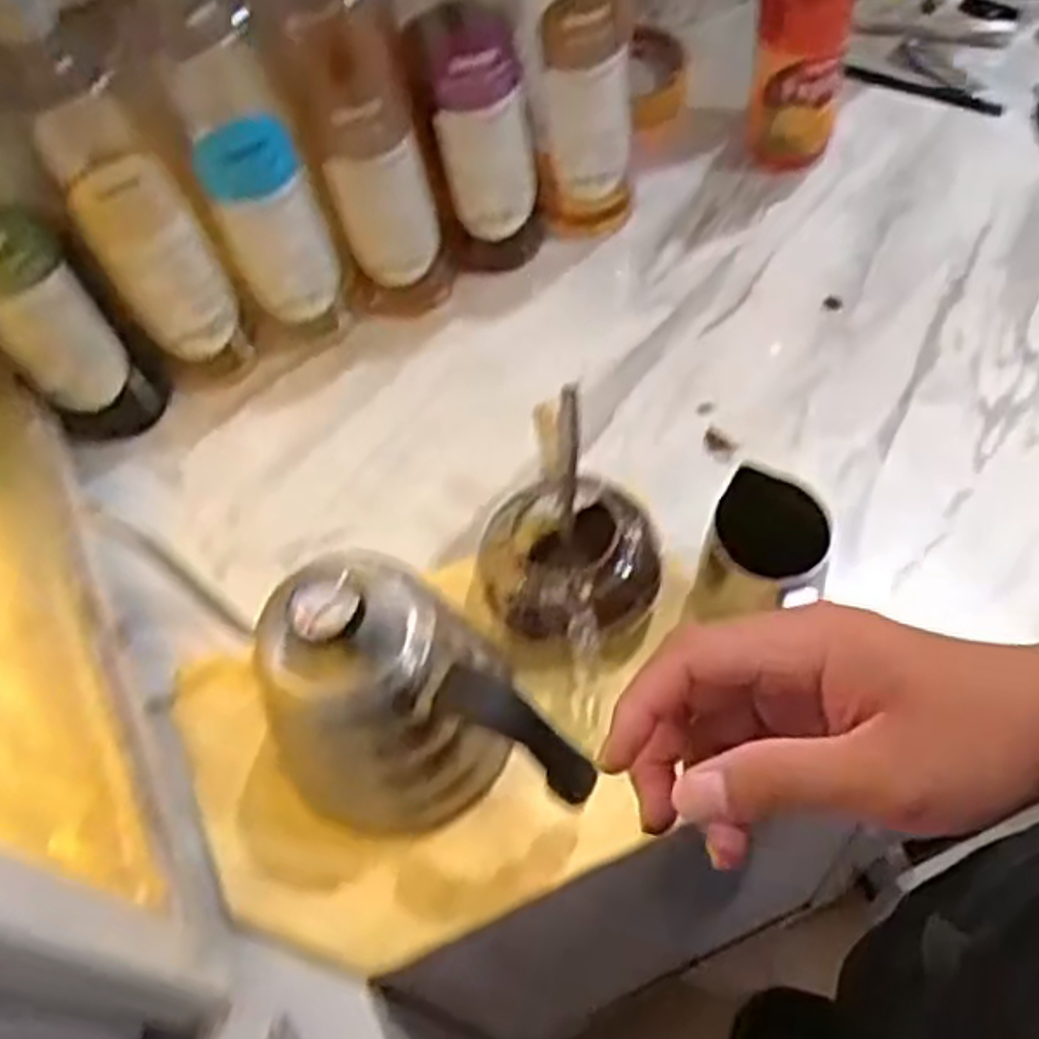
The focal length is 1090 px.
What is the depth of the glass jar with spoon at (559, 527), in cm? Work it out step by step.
Edges: (567, 386), (567, 660)
Real size parallel to the image plane ≈ 15.2 cm
Size in the image = 660 − 386 = 274 px
Depth = focal length × real size ÷ size in the image = 1090 × 15.2 ÷ 274 = 60.5 cm
